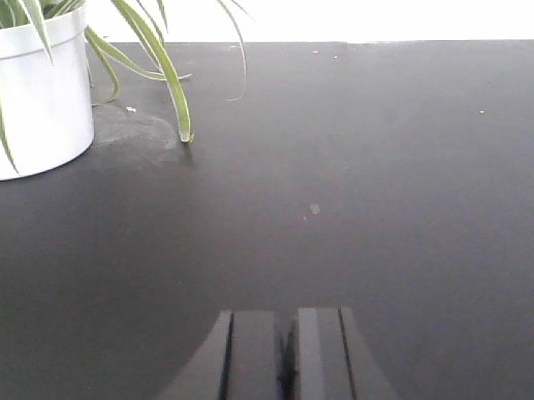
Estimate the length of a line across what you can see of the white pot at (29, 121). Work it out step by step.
Actual size ≈ 12.7 cm
Edge pixels: (22, 26), (33, 173)
Size in pixels = √((33 - 22)² + (173 - 26)²) = 147 px
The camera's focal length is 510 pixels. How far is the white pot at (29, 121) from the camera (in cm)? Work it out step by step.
Depth = focal length · actual size / size in pixels = 510 · 12.7 / 147 = 44.1 cm
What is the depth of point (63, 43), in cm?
42.3
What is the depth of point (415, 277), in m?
0.34
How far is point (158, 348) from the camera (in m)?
0.29
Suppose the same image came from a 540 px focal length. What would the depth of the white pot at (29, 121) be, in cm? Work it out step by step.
Depth = focal length · actual size / size in pixels = 540 · 12.7 / 147 = 46.7 cm
